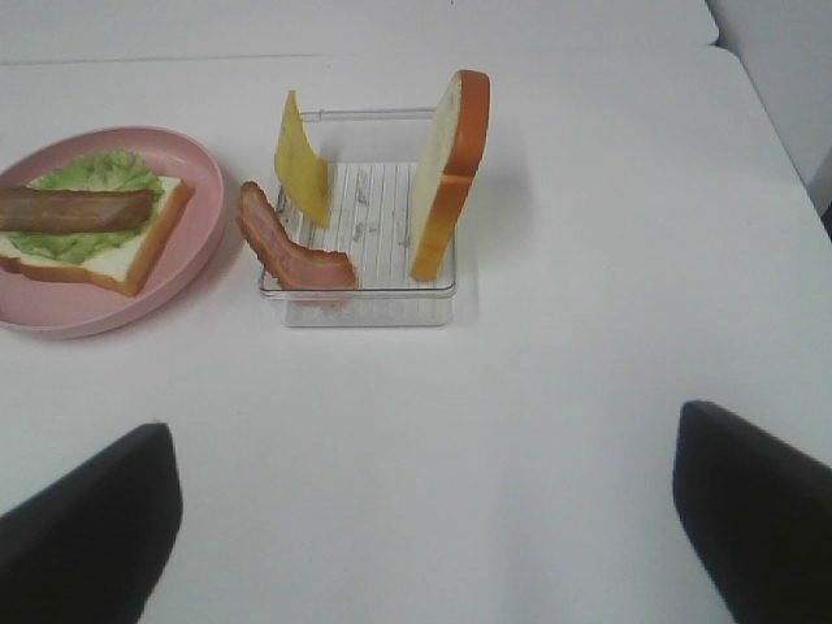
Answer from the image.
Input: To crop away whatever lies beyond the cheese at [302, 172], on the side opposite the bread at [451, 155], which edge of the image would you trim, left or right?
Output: left
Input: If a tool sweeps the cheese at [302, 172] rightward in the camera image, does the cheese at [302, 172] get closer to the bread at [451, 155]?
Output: yes
